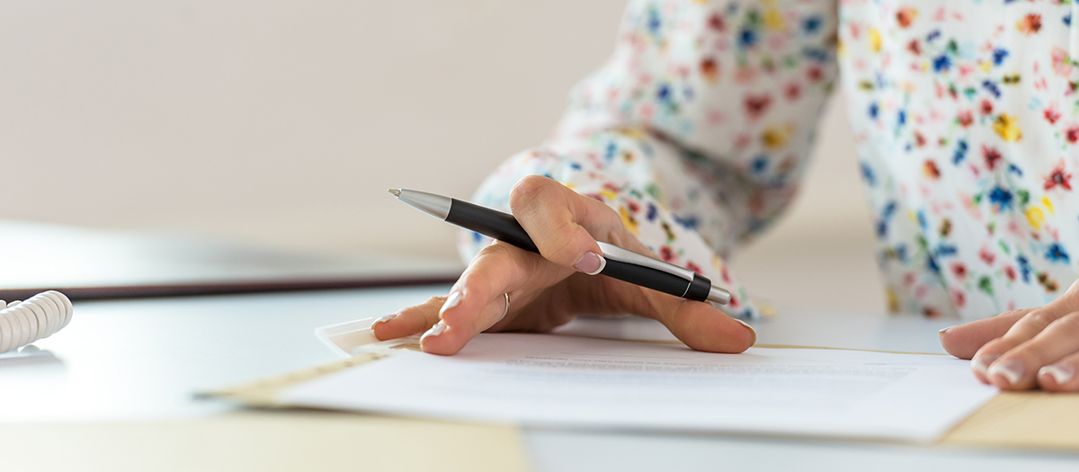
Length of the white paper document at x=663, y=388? Lengthwise, the white paper document at x=663, y=388 comes in at around 0.241 m.
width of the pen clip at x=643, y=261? For the pen clip at x=643, y=261, the width is 0.005 m.
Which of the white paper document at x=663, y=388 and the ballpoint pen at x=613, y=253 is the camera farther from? Of the white paper document at x=663, y=388 and the ballpoint pen at x=613, y=253, the camera is farther from the ballpoint pen.
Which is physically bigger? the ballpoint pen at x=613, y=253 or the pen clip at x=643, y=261 The larger object between the ballpoint pen at x=613, y=253 and the pen clip at x=643, y=261 turns out to be the ballpoint pen.
